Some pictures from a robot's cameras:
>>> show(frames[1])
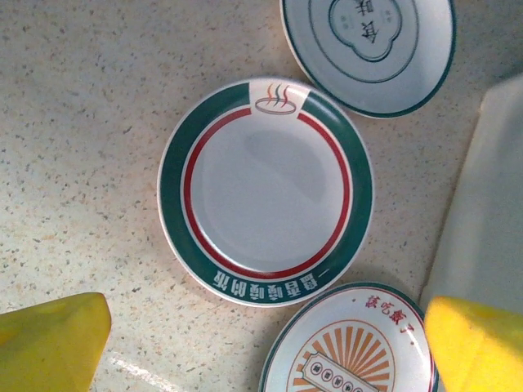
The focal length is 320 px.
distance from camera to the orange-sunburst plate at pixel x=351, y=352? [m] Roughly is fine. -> 0.29
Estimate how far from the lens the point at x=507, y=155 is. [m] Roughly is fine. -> 0.31
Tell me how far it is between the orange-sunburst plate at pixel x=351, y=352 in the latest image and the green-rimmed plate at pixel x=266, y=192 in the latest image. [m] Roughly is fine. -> 0.17
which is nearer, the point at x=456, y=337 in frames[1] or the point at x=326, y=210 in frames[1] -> point at x=456, y=337 in frames[1]
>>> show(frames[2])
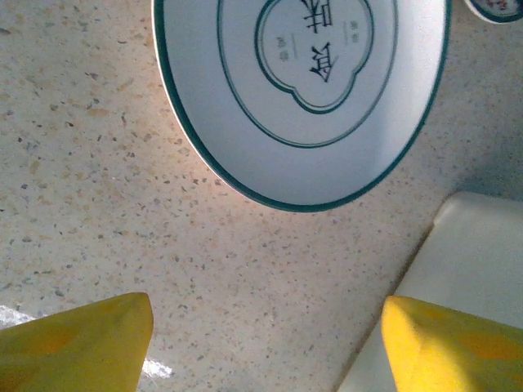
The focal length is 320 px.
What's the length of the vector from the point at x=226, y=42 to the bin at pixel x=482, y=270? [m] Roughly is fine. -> 0.23
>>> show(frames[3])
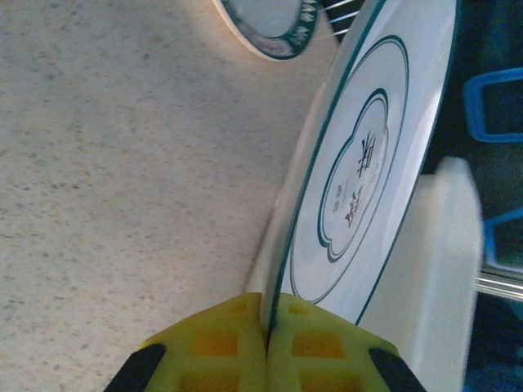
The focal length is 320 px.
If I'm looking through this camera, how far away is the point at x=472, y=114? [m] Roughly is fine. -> 0.46
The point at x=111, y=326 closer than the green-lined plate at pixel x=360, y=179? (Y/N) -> N
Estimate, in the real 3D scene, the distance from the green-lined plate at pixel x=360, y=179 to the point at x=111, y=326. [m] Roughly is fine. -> 0.21
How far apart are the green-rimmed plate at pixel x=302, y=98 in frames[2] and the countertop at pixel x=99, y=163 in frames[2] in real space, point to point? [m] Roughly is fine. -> 0.11
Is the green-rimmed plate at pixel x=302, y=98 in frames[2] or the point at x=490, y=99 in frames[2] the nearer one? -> green-rimmed plate at pixel x=302, y=98 in frames[2]
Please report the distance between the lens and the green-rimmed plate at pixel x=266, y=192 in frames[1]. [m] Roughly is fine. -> 0.27
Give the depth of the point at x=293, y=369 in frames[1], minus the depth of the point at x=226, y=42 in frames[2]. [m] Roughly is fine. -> 0.12
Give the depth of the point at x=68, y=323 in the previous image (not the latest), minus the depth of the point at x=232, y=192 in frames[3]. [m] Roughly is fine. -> -0.24
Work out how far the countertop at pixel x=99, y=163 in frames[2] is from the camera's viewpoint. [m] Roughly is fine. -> 0.14
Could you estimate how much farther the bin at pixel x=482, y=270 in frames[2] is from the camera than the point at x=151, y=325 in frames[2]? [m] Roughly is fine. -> 0.14
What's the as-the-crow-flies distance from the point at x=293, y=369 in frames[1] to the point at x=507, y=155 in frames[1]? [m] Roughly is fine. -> 0.29
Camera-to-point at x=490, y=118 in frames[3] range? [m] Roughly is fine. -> 0.45
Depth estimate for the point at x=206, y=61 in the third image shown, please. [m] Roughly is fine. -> 0.28
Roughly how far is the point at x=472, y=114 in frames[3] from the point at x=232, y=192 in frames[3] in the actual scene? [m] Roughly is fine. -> 0.38
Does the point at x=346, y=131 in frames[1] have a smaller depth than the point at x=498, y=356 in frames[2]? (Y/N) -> N
